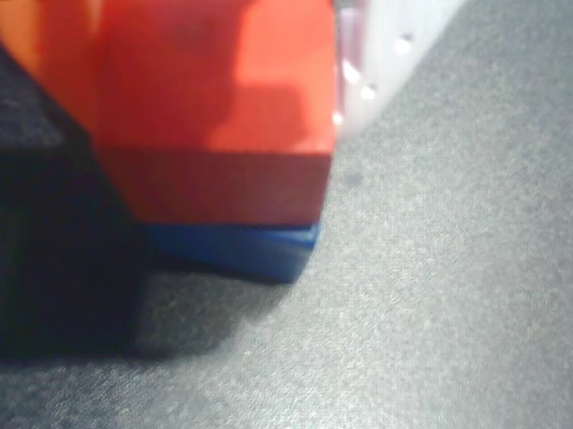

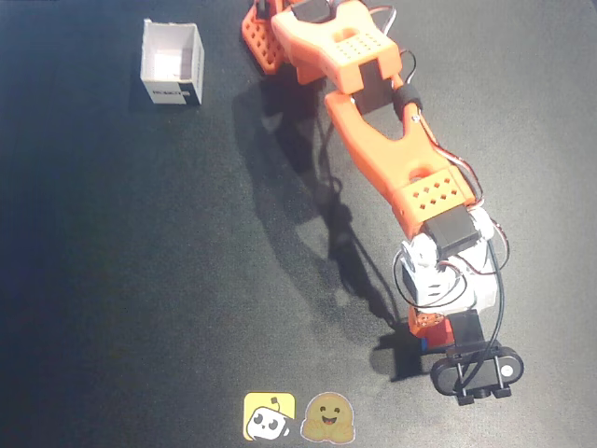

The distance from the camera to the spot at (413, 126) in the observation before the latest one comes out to 0.092 meters.
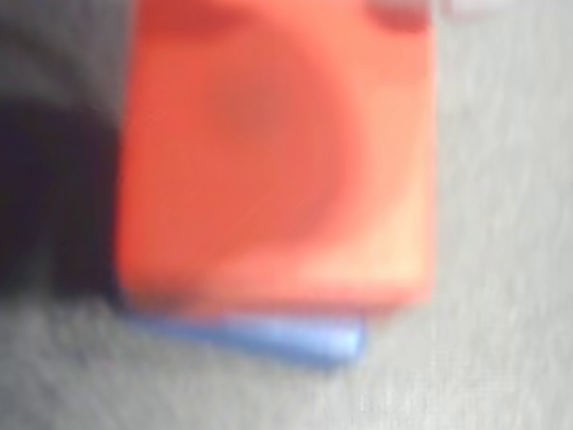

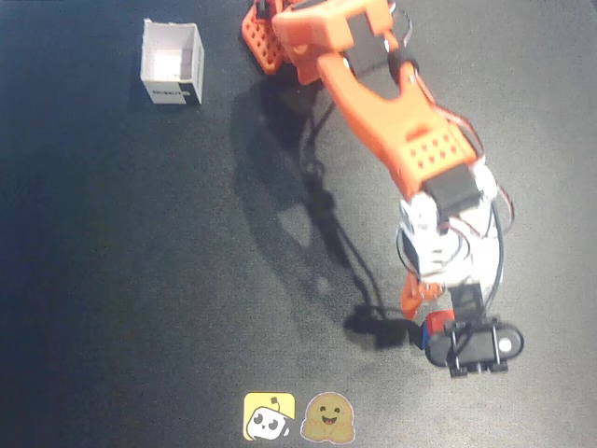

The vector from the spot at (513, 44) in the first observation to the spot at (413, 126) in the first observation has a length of 0.025 meters.
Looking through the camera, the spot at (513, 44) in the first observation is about 0.098 meters away.
